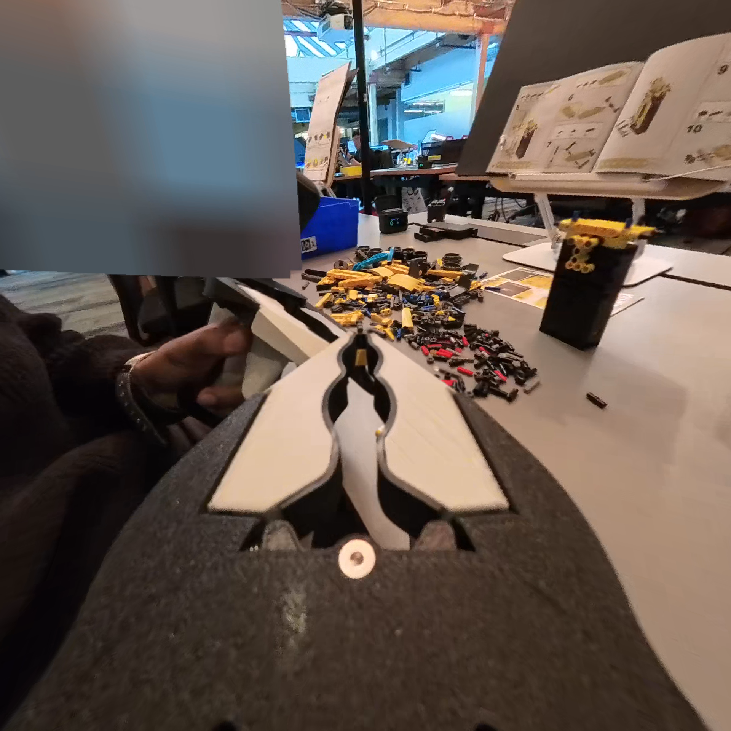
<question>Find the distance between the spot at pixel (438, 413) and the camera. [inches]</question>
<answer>3.5in.</answer>
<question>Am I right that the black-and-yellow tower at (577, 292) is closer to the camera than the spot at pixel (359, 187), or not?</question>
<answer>Yes.</answer>
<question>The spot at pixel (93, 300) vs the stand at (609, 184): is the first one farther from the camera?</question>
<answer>Yes.</answer>
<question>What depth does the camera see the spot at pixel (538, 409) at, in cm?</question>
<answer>26.1cm.</answer>
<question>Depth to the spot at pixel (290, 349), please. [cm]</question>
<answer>15.8cm.</answer>
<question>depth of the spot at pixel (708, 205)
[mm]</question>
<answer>2535mm.</answer>
